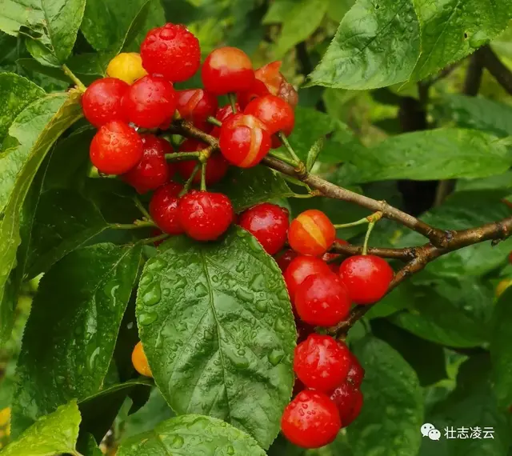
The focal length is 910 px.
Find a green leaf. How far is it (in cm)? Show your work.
Location: (218, 330)
Endpoints: (185, 238), (265, 447)
Apparent size = sqrt((265 - 185)^2 + (447 - 238)^2) = 224 px
Real size: about 5.6 cm
Depth = focal length * real size / apparent size = 910 * 5.6 / 224 = 22.8 cm
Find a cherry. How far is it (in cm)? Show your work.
Location: (310, 420)
Endpoints: (282, 430), (337, 410)
Apparent size = sqrt((337 - 282)^2 + (430 - 410)^2) = 59 px
Real size: about 1.5 cm
Depth = focal length * real size / apparent size = 910 * 1.5 / 59 = 23.1 cm
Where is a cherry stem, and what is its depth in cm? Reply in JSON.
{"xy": [182, 156], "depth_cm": 23.8}
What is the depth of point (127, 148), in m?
0.230
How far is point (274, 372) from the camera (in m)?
0.225
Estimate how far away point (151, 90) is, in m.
0.229
